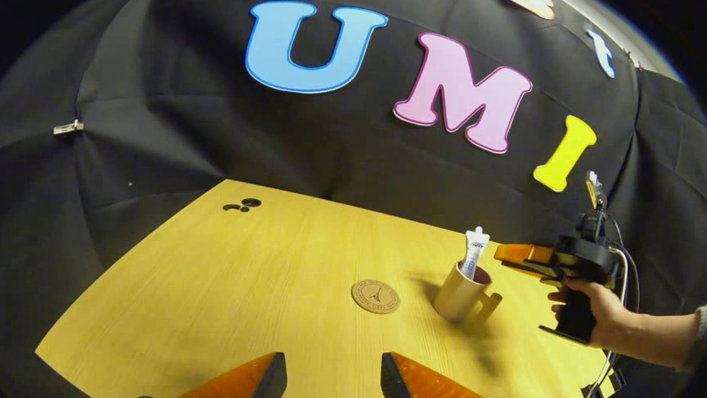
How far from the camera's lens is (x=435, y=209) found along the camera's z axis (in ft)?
2.56

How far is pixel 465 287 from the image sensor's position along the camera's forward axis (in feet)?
1.32

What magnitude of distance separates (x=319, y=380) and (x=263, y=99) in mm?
709

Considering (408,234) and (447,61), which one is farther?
(408,234)

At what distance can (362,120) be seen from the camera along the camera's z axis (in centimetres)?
67.0

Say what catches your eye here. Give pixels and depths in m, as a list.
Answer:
- cup [464, 293]: 0.404 m
- soft toothpaste [474, 252]: 0.420 m
- round embossed coaster [375, 297]: 0.433 m

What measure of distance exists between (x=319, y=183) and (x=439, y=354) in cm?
58.9

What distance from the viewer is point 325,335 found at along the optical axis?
0.32 meters

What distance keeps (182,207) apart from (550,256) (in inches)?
35.40

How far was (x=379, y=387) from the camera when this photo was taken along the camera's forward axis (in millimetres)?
251

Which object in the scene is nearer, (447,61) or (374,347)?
(374,347)

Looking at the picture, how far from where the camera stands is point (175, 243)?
1.371 feet

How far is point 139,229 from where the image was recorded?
0.59 m

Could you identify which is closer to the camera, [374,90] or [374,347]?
[374,347]

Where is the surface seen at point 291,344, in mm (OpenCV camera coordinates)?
(-81, 216, 290)

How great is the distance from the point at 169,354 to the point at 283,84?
0.67m

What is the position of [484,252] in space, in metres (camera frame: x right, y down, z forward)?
(0.421, 0.174, 0.746)

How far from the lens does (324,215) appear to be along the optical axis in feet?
2.32
